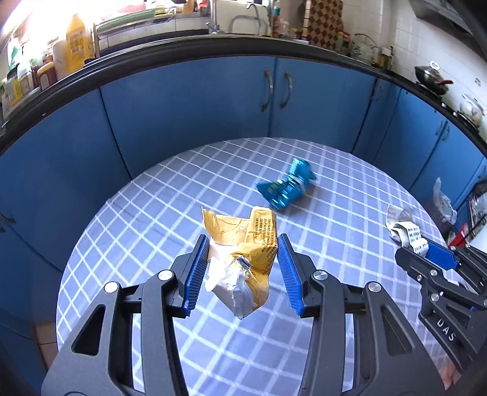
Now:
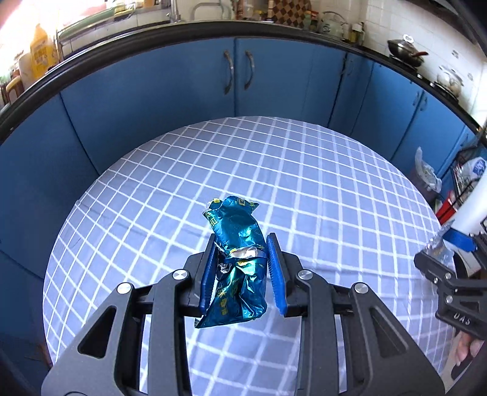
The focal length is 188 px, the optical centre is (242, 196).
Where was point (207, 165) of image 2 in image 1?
[247, 184]
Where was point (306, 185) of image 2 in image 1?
[338, 213]
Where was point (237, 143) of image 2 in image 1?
[275, 164]
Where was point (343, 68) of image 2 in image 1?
[371, 95]
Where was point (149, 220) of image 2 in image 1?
[187, 230]
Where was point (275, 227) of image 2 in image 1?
[309, 250]
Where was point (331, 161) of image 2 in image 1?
[361, 191]
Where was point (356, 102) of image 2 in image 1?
[381, 129]
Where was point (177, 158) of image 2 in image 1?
[217, 172]
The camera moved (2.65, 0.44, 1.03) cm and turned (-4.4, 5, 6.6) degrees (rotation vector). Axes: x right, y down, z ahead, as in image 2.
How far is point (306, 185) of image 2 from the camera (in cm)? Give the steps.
Match in image 1: (338, 213)
Lens distortion: too large to triangulate
Estimated depth: about 21.7 cm
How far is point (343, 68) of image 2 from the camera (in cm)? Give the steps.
Match in image 1: (371, 95)
Lens distortion: too large to triangulate
Estimated depth: about 70.2 cm
